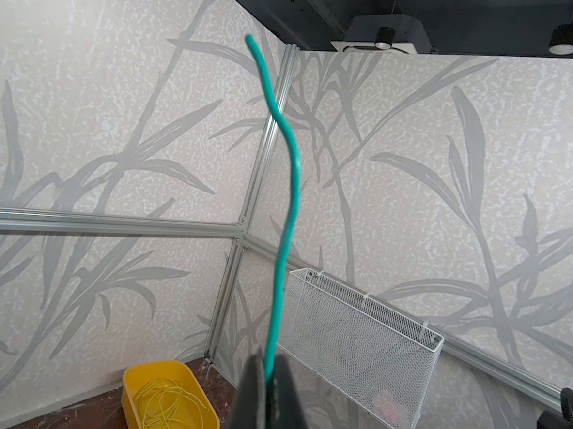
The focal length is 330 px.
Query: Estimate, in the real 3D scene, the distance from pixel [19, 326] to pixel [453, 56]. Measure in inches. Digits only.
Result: 41.9
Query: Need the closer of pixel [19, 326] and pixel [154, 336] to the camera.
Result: pixel [19, 326]
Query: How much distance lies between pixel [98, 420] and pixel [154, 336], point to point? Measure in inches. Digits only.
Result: 9.0
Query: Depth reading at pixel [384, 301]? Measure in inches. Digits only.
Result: 32.1
